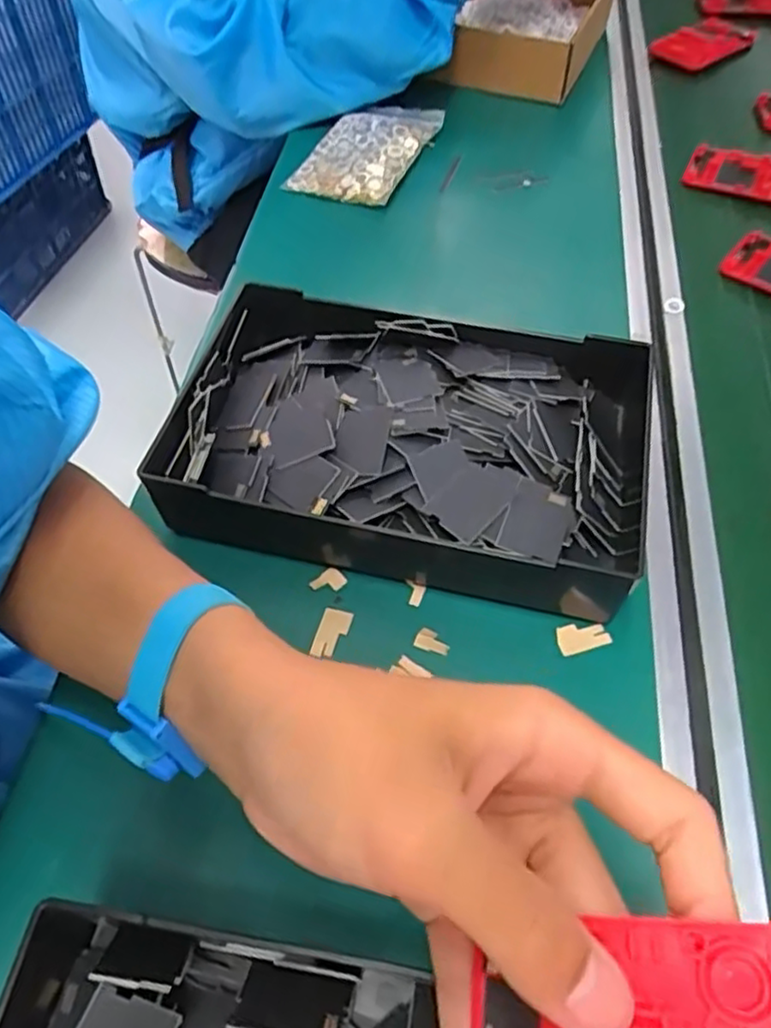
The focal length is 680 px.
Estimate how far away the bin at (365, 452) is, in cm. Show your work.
Opposite edges: (150, 445), (644, 543)
Actual span ≈ 29.2 cm
Apparent span = √((644 − 150)² + (543 − 445)²) = 504 px
Distance from the camera = focal length × actual span ÷ apparent span = 680 × 29.2 ÷ 504 = 39.4 cm
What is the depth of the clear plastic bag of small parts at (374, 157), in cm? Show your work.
Opposite edges: (283, 187), (444, 110)
Actual span ≈ 15.8 cm
Apparent span = √((444 − 283)² + (187 − 110)²) = 178 px
Distance from the camera = focal length × actual span ÷ apparent span = 680 × 15.8 ÷ 178 = 60.4 cm
